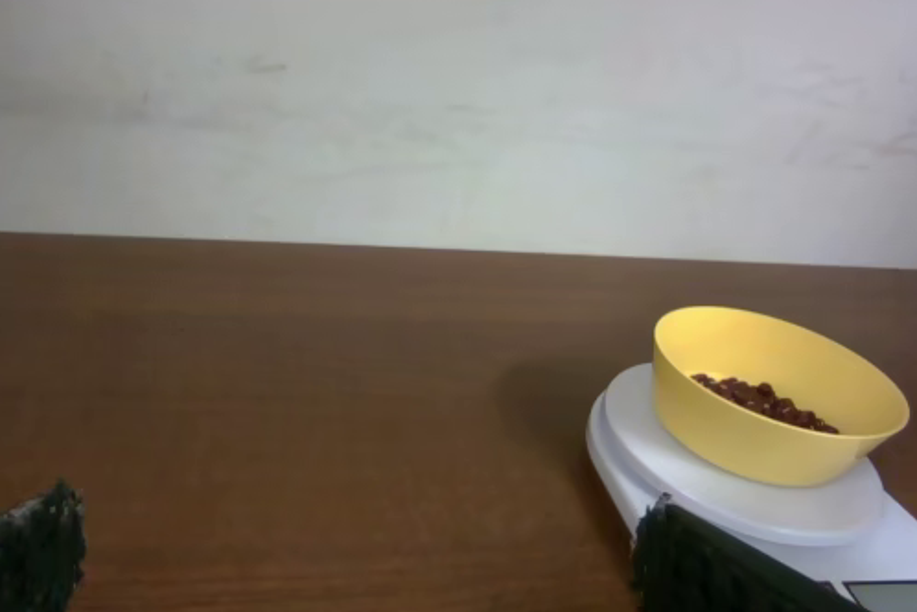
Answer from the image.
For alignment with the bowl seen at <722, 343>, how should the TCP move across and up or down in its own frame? 22.0 cm to the right / 10.4 cm down
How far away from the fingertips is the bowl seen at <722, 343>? 35.2 cm
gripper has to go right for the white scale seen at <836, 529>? yes
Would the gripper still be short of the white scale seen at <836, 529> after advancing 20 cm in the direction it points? no
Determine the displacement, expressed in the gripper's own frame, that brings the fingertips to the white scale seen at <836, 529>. 22.6 cm to the right / 14.4 cm down / 14.1 cm forward
